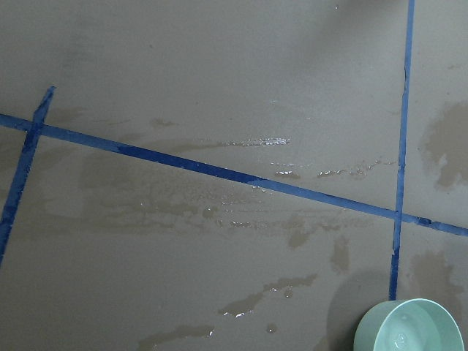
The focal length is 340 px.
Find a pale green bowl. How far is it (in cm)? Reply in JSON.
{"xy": [417, 325], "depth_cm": 37.7}
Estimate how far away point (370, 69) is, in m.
0.424
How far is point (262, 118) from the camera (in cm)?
36.5
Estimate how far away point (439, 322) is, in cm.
36.4
